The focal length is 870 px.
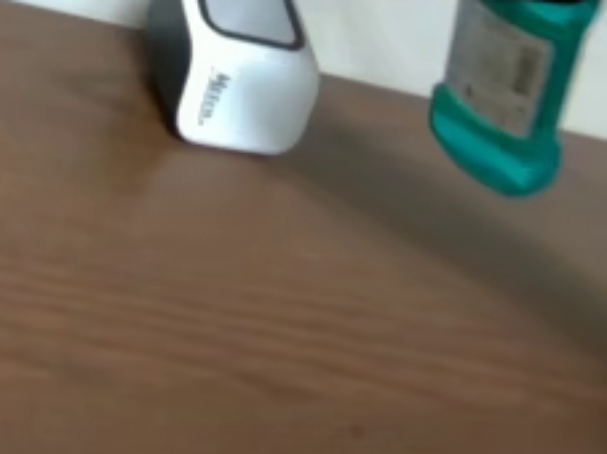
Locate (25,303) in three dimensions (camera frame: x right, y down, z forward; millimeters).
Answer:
(-114, 31, 343)

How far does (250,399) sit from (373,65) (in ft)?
1.30

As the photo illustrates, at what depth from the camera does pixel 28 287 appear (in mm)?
351

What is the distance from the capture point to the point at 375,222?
0.53 m

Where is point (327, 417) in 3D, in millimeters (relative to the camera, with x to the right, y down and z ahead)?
(9, 81, 375)

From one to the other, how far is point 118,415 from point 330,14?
415 millimetres

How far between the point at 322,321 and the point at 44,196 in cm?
14.8

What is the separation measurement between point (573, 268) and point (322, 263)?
214mm

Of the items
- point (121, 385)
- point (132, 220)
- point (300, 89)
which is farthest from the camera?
point (300, 89)

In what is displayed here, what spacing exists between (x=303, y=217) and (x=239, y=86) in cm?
8.3

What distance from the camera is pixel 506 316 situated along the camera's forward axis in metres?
0.51

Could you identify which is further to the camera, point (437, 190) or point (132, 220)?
point (437, 190)

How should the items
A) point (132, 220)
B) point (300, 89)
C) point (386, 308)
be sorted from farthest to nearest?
point (300, 89) > point (386, 308) > point (132, 220)

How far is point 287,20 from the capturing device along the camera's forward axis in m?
0.53

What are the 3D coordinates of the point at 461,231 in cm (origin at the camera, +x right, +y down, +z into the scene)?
(9.7, 0.2, 57.6)

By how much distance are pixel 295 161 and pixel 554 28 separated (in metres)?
0.22

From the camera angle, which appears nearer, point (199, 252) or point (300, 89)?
point (199, 252)

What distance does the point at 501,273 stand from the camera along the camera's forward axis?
55.3cm

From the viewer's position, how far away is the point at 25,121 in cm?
44.8

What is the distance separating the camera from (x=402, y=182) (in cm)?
59.6

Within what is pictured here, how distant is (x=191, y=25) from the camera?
481mm

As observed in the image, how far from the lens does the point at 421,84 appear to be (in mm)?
728

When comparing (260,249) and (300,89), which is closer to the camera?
(260,249)
